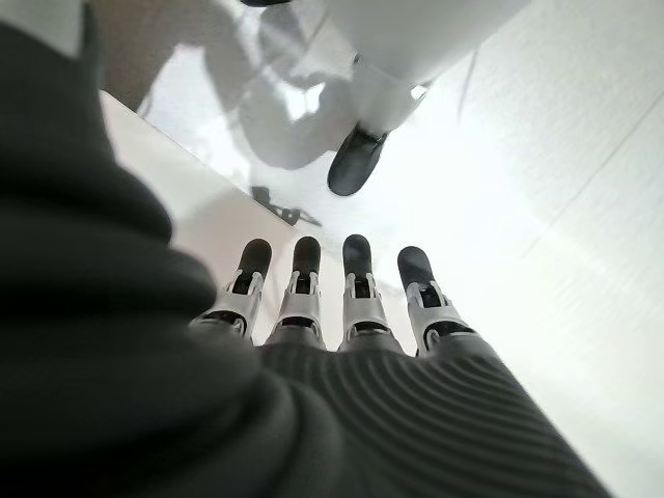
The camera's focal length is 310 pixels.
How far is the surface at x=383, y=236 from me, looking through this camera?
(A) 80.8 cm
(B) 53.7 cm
(B)
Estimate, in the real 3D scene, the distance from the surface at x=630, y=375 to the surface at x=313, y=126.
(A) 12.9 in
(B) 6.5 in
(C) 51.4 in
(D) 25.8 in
(D)
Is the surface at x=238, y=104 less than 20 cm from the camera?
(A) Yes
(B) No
(B)
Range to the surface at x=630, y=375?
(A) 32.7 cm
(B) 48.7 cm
(B)
